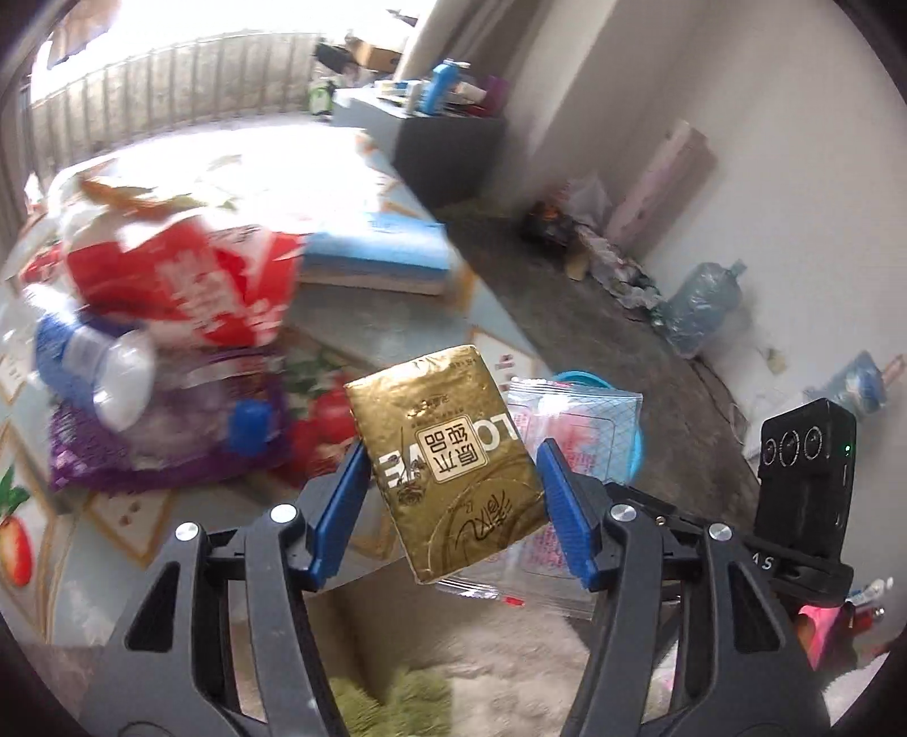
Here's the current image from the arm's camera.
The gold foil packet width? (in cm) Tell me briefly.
Measured across, the gold foil packet comes to 4.8 cm.
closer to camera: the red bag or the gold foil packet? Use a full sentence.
Between the red bag and the gold foil packet, the lens is nearest to the gold foil packet.
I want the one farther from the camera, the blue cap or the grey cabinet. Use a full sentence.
Between the blue cap and the grey cabinet, the greater distance from the camera belongs to the grey cabinet.
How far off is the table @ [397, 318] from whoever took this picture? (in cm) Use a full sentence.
The distance between the lens and the table is 26.8 cm.
